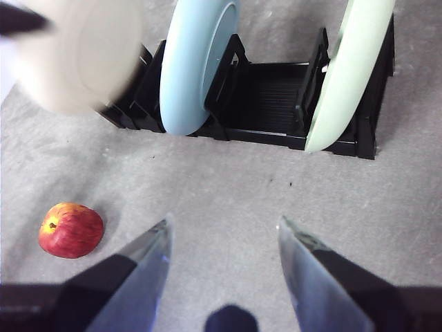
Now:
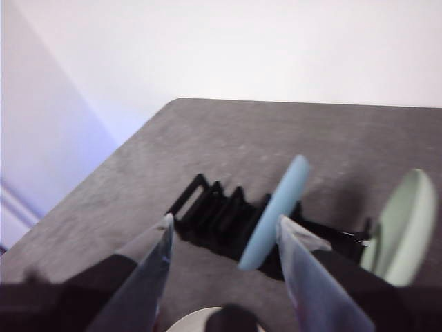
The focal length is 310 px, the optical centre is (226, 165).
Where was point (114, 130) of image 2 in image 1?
hidden
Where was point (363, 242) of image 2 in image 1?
[323, 68]
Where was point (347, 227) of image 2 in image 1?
[304, 59]
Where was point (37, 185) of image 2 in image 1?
out of view
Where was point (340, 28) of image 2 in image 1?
out of view
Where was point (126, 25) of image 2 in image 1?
out of view
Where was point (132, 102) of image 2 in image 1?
out of view
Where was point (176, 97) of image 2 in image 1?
out of view
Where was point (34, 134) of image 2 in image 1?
out of view
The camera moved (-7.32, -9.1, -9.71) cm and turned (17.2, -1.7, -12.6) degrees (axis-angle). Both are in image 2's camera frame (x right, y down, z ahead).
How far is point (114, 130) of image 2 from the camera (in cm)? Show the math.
Match in image 1: hidden, so can't triangulate
Estimated depth ≈ 157.6 cm
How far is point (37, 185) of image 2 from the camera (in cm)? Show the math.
Match in image 1: out of view, so can't triangulate
Estimated depth ≈ 142.1 cm
